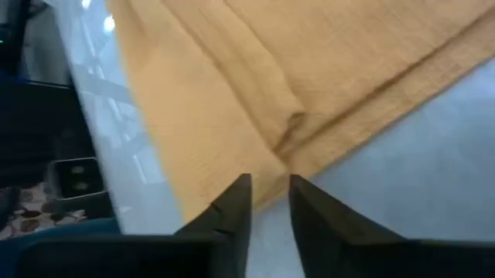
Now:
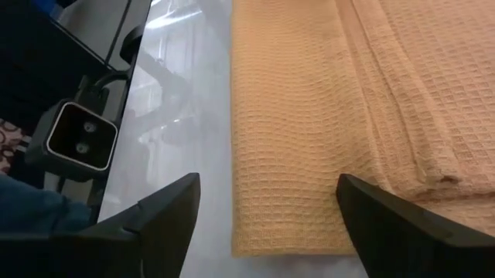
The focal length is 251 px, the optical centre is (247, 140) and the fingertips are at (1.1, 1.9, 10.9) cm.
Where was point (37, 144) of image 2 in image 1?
[53, 199]
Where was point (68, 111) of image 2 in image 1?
[57, 166]
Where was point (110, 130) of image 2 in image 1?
[92, 163]
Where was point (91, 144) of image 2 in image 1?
[85, 180]
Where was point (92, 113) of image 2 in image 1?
[74, 159]
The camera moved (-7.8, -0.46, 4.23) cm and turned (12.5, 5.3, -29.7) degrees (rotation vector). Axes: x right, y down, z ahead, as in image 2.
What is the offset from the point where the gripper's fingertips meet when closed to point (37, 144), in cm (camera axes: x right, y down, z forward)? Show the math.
Same point in image 1: (53, 199)
Lens distortion: small
Without the rotation = (53, 199) rotated by (-12.5, -5.3, 29.7) degrees = (-13, 139)
Shift in x = -13 - 37 = -50 px
Pixels from centre = -13 - 247 = -260 px
Depth = (focal length × move right - pixels from centre × move ahead) / shift = (251 × (-7.8) - (-260) × 4.23) / (-50) = (-1957.8 - (-1099.8)) / (-50) = -858 / (-50) = 17.2 cm
Right of the camera ≈ -14.6 cm
Down from the camera ≈ 0.3 cm
Offset = (right, down, depth) - fingertips = (-14.6, 0.3, 17.2) - (1.1, 1.9, 10.9) = (-15.7, -1.6, 6.3) cm
Is that point where the fingertips would close? no
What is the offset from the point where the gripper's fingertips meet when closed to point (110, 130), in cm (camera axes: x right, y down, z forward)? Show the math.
Same point in image 1: (92, 163)
Lens distortion: small
Without the rotation = (92, 163) rotated by (-12.5, -5.3, 29.7) degrees = (53, 127)
Shift in x = 53 - 110 = -57 px
Pixels from centre = 53 - 247 = -194 px
Depth = (focal length × move right - pixels from centre × move ahead) / shift = (251 × (-7.8) - (-194) × 4.23) / (-57) = (-1957.8 - (-820.62)) / (-57) = -1137.18 / (-57) = 20.0 cm
Right of the camera ≈ -11.1 cm
Down from the camera ≈ -0.8 cm
Offset = (right, down, depth) - fingertips = (-11.1, -0.8, 20.0) - (1.1, 1.9, 10.9) = (-12.2, -2.7, 9.1) cm
Is that point where the fingertips would close? no
